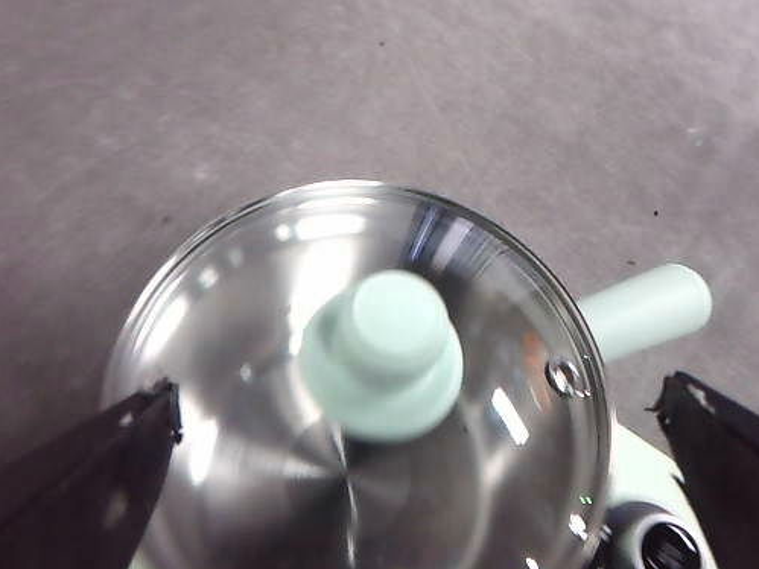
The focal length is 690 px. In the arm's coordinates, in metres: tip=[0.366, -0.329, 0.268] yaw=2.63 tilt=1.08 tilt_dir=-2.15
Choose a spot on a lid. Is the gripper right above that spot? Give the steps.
Lid: pixel (286, 498)
Spot straight below the gripper: (383, 563)
Offset right in the picture: about -0.029 m
Offset up in the picture: about 0.016 m
Picture right, in the arm's axes = (cos(yaw), sin(yaw)) = (cos(2.63), sin(2.63)) = (-0.872, 0.490)
Picture up, in the arm's axes = (-sin(yaw), cos(yaw)) = (-0.490, -0.872)
Move = offset right * picture right + offset up * picture up = -0.029 * (-0.872, 0.490) + 0.016 * (-0.490, -0.872) = (0.017, -0.028) m
New position = tip + move = (0.366, -0.329) + (0.017, -0.028) = (0.383, -0.357) m
Distance to move = sqrt(0.017^2 + (-0.028)^2) = 0.033 m
Lined up (within 0.02 m)? 0.033 >= 0.02, so no
